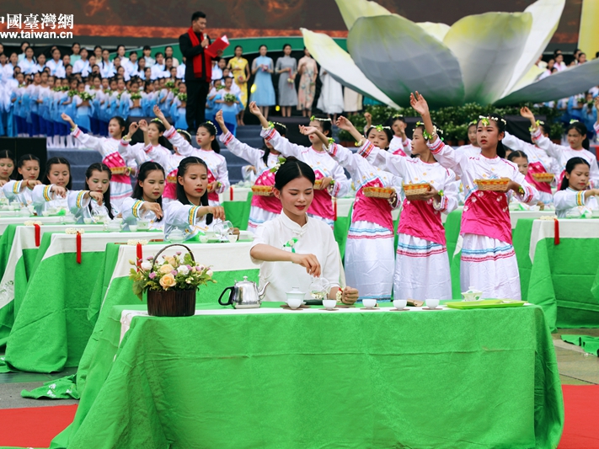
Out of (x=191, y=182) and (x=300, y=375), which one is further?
(x=191, y=182)

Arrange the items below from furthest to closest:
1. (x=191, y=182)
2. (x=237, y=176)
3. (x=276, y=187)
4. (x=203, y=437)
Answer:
(x=237, y=176) > (x=191, y=182) > (x=276, y=187) > (x=203, y=437)

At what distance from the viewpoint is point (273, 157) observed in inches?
417

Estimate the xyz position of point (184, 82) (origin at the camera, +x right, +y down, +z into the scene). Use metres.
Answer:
(-2.45, -3.01, 19.41)

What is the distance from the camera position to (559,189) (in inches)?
347

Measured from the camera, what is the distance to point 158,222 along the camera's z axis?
7.06 m

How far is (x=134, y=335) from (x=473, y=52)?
14.5m

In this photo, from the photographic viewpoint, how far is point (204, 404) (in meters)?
3.80

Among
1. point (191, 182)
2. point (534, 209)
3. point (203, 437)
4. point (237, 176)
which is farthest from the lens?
point (237, 176)

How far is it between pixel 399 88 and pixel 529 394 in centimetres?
1427

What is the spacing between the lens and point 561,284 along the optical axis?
7.97 metres

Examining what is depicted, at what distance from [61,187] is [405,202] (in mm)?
3011

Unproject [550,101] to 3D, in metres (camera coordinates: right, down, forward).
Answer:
(5.31, -2.60, 19.31)

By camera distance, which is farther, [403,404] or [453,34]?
[453,34]

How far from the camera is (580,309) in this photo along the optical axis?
8030 mm

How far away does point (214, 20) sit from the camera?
80.3 ft

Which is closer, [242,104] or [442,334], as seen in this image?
[442,334]

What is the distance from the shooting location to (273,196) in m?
9.35

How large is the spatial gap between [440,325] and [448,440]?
0.50 meters

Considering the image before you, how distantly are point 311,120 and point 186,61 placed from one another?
22.9 feet

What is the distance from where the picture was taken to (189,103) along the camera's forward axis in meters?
15.6

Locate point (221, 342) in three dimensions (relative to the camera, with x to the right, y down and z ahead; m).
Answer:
(-0.33, 0.49, 3.81)

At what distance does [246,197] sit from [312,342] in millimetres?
8144
